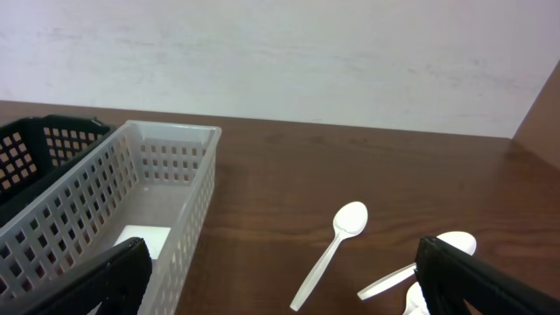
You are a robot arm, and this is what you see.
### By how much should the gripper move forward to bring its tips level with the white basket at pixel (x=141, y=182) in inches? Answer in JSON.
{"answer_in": 11}

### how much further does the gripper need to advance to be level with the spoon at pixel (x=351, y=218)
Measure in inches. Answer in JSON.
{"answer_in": 9}

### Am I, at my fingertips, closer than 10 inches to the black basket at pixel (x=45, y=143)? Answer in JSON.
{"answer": false}

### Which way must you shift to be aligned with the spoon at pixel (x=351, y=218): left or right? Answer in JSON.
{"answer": "right"}

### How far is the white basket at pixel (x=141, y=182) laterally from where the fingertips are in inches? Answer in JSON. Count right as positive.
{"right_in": -7}

